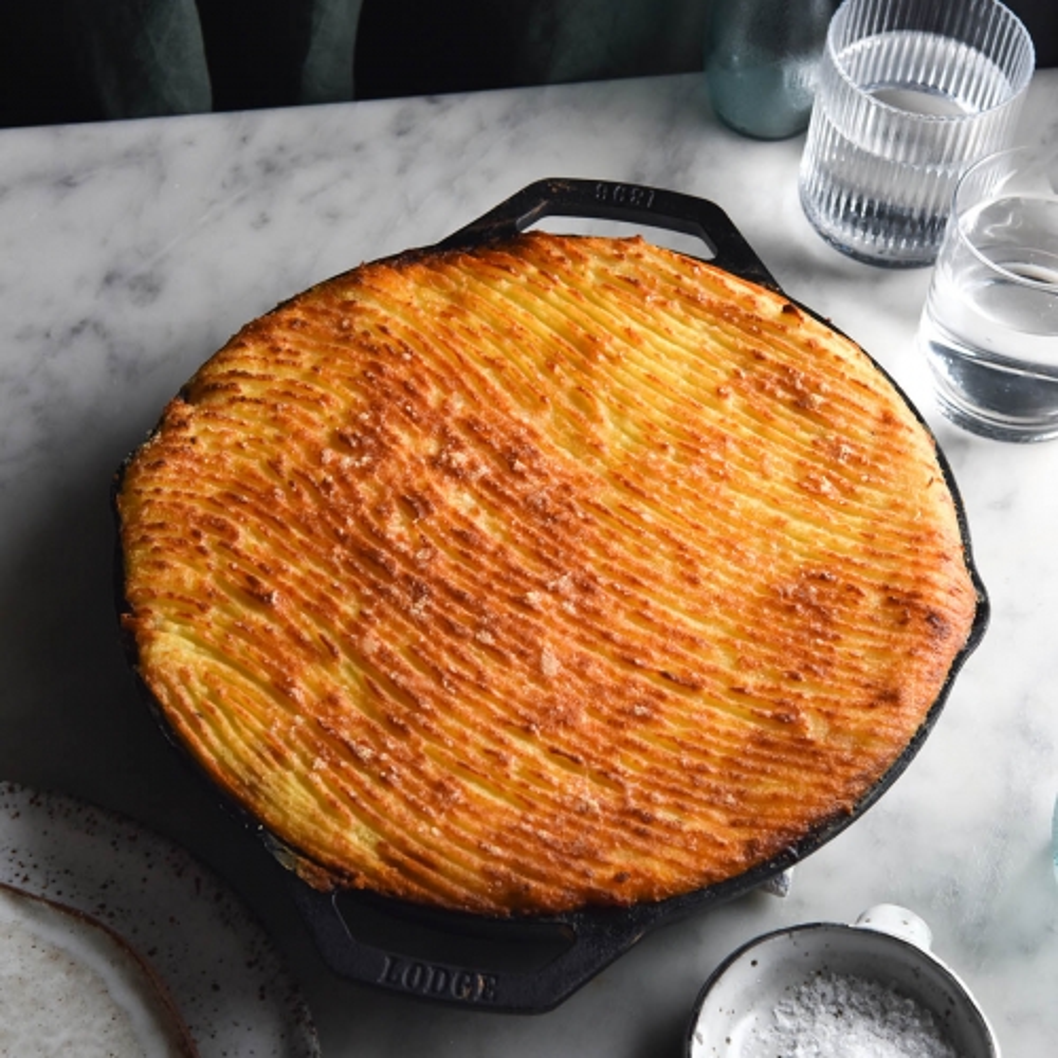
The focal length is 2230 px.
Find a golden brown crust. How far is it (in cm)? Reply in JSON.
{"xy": [544, 572], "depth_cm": 82.3}
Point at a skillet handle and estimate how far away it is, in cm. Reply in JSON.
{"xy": [468, 978], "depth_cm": 74.6}
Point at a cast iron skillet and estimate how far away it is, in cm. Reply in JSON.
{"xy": [572, 936], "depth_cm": 76.0}
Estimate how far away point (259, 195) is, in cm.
106.0
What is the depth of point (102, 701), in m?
0.89
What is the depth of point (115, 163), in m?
1.07
